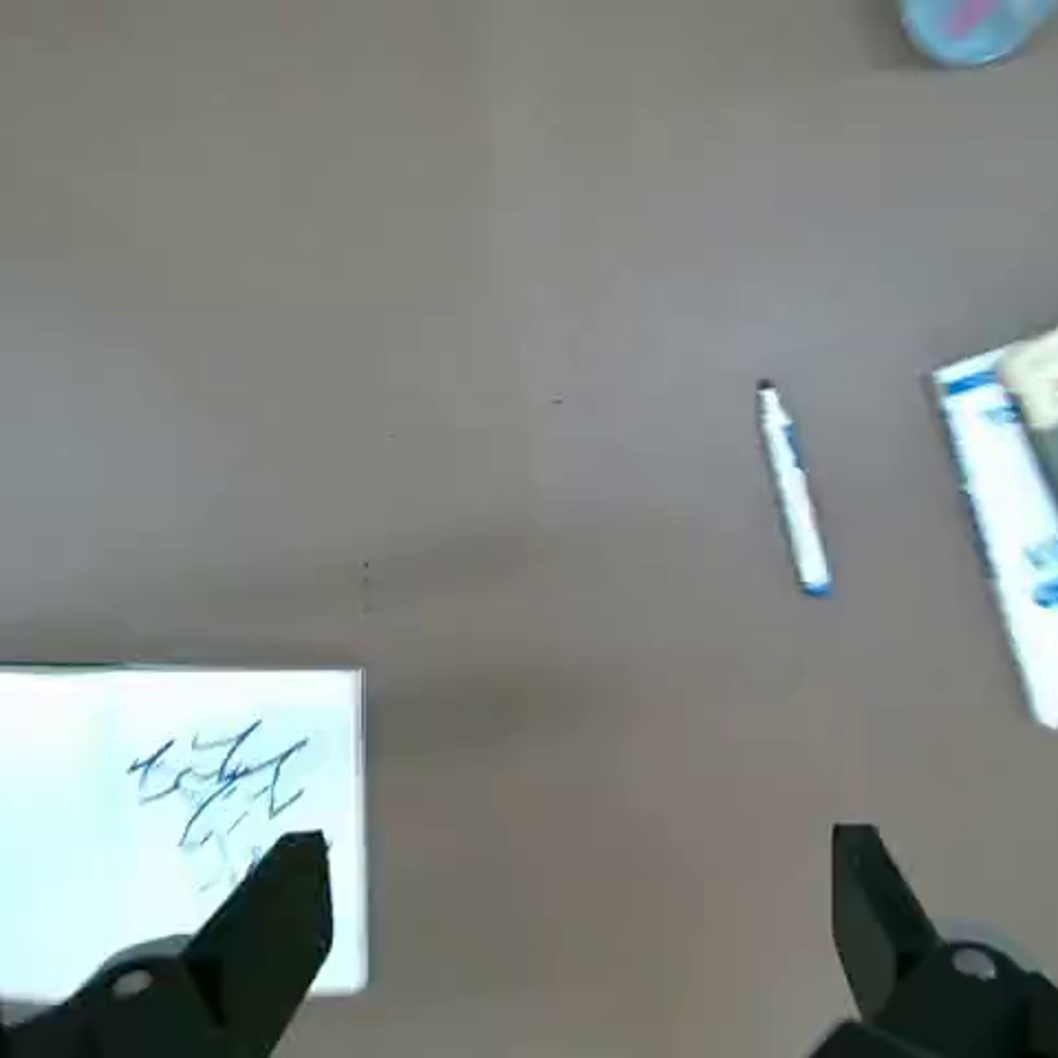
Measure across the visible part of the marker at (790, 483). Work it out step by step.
Actual size ≈ 13.7 cm
Opposite edges: (766, 381), (817, 595)
Apparent size = √((817 − 766)² + (595 − 381)²) = 220 px
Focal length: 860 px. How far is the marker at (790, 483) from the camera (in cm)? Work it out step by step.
Distance = focal length × actual size / apparent size = 860 × 13.7 / 220 = 53.6 cm
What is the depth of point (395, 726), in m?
0.54
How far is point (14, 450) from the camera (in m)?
0.52
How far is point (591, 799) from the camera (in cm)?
54.8
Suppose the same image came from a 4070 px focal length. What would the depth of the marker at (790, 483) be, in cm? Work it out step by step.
Distance = focal length × actual size / apparent size = 4070 × 13.7 / 220 = 253.4 cm
